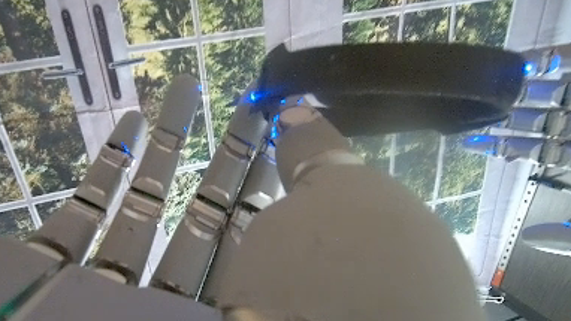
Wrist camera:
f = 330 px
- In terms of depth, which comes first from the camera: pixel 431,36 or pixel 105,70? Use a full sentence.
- In the comparison between pixel 431,36 and pixel 105,70, the closer to the camera is pixel 105,70.
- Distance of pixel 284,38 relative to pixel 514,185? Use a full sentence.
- The 3D distance between pixel 514,185 and pixel 284,38 comes to 71.0 centimeters.
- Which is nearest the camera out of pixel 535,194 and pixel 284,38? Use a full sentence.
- In this photo, of pixel 535,194 and pixel 284,38, the one closer to the camera is pixel 284,38.
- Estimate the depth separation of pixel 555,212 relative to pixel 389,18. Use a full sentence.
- The front-to-back separation from pixel 389,18 back to pixel 555,212 is 112.8 centimeters.
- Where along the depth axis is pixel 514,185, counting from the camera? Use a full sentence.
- In this image, the depth of pixel 514,185 is roughly 96.6 centimeters.
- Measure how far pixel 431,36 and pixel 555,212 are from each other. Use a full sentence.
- The direct distance between pixel 431,36 and pixel 555,212 works out to 150.3 centimeters.
